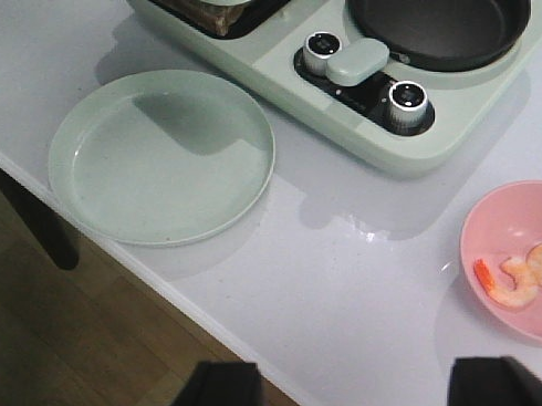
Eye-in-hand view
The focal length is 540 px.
(1) To pick up the pale green plate seen at (163, 157), how wide is it across? A rough figure will do.
Solution: 7 inches
(2) How far away from the viewer does the shrimp seen at (517, 298) sit? A rough figure will do.
Solution: 17 inches
